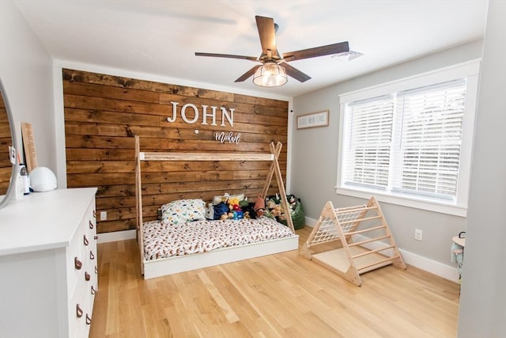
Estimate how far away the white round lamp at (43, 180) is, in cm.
176.6
